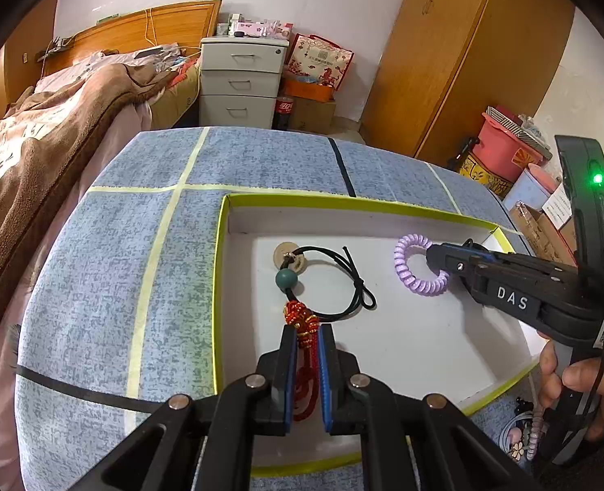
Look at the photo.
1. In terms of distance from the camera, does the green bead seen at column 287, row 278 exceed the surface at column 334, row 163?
nope
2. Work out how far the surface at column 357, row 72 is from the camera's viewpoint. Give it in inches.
52.6 inches
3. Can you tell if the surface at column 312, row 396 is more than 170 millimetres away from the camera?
nope
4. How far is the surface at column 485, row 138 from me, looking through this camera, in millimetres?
781 millimetres
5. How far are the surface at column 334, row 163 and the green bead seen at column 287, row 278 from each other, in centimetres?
16.6 centimetres
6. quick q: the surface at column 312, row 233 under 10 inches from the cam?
yep
